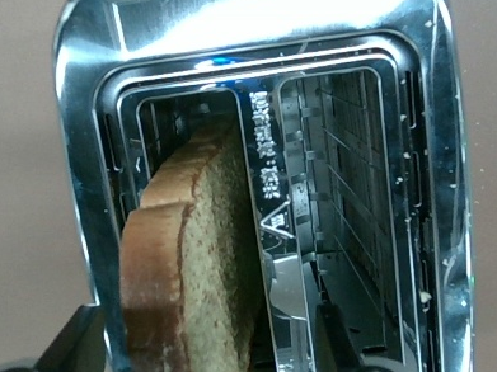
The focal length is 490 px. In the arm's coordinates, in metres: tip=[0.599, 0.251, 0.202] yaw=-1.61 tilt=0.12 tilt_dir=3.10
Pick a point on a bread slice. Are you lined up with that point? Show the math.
Bread slice: at (192, 297)
Going straight down, the gripper lands at: (209, 323)
Offset right in the picture ≈ -0.005 m
Offset up in the picture ≈ 0.013 m
Picture right, in the arm's axes = (cos(yaw), sin(yaw)) = (cos(-1.61), sin(-1.61)) = (-0.039, -0.999)
Picture up, in the arm's axes = (-sin(yaw), cos(yaw)) = (0.999, -0.039)
Move = offset right × picture right + offset up × picture up = -0.005 × (-0.039, -0.999) + 0.013 × (0.999, -0.039) = (0.013, 0.004) m
Goal = tip + move = (0.599, 0.251) + (0.013, 0.004) = (0.612, 0.255) m
Length of the move = √(0.013² + 0.004²) = 0.014 m
Lined up (within 0.02 m)? 0.014 < 0.02, so yes
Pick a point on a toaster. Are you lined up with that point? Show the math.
Toaster: at (303, 28)
Going straight down, the gripper lands at: (209, 323)
Offset right in the picture ≈ 0.034 m
Offset up in the picture ≈ 0.097 m
Picture right, in the arm's axes = (cos(yaw), sin(yaw)) = (cos(-1.61), sin(-1.61)) = (-0.039, -0.999)
Picture up, in the arm's axes = (-sin(yaw), cos(yaw)) = (0.999, -0.039)
Move = offset right × picture right + offset up × picture up = 0.034 × (-0.039, -0.999) + 0.097 × (0.999, -0.039) = (0.096, -0.038) m
Goal = tip + move = (0.599, 0.251) + (0.096, -0.038) = (0.695, 0.213) m
Length of the move = √(0.096² + (-0.038)²) = 0.103 m
Lined up (within 0.02 m)? 0.103 ≥ 0.02, so no
